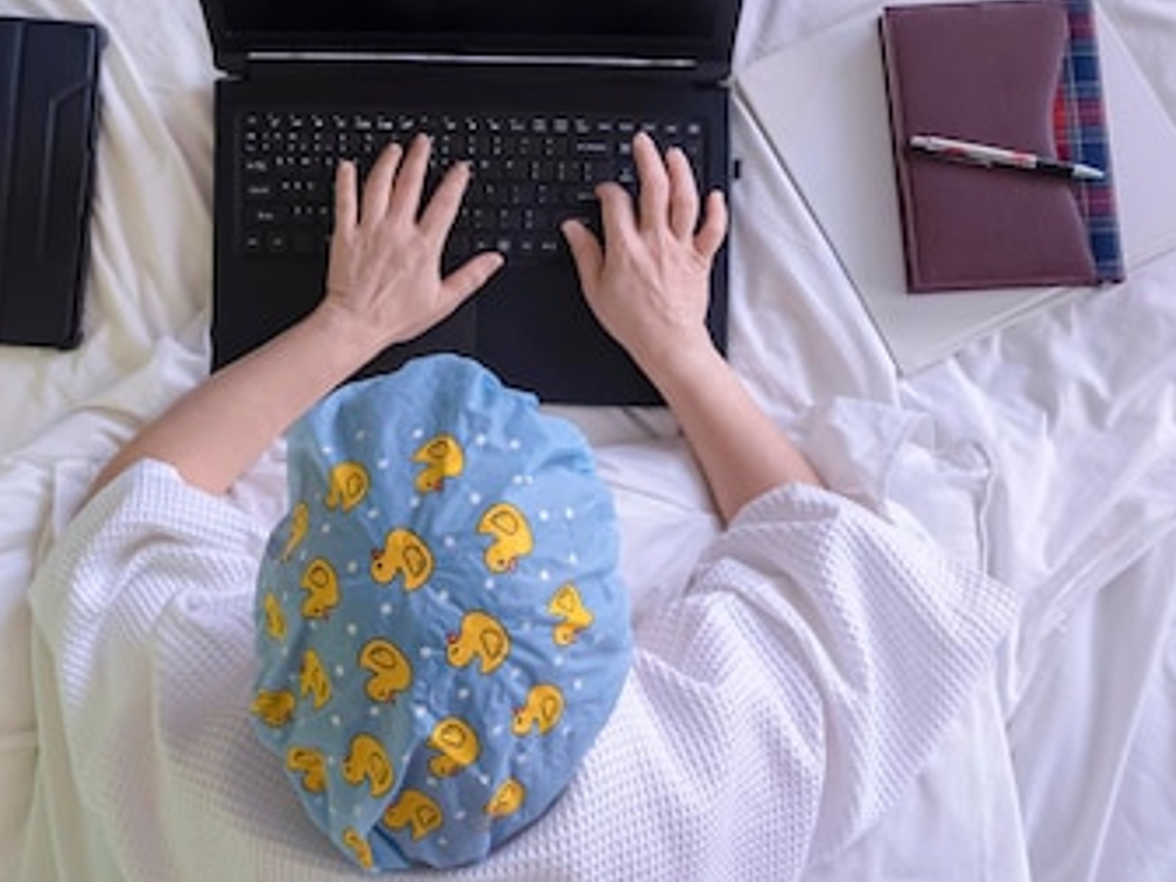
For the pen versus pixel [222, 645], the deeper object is the pen.
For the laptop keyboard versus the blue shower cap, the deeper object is the laptop keyboard.
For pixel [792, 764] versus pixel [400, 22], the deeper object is pixel [400, 22].
